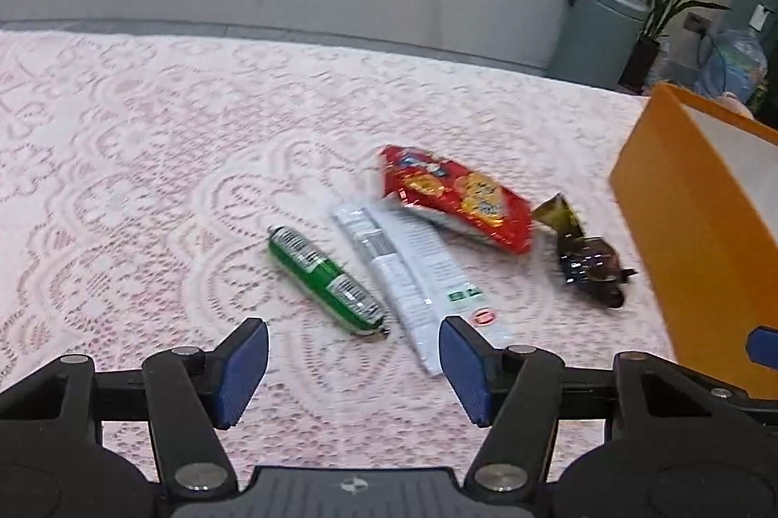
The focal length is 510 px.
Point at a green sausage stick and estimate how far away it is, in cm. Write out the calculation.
Pixel: (322, 276)
Endpoints: (270, 228), (382, 332)
Size in the image = sqrt((382 - 270)^2 + (332 - 228)^2) = 153 px
Physical size: about 8.8 cm
Distance from the camera = focal length * physical size / size in the image = 510 * 8.8 / 153 = 29.3 cm
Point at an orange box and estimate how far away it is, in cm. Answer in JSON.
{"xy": [744, 236], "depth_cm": 25.6}
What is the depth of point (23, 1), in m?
1.278
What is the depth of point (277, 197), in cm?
34.8
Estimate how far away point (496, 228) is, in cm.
32.3
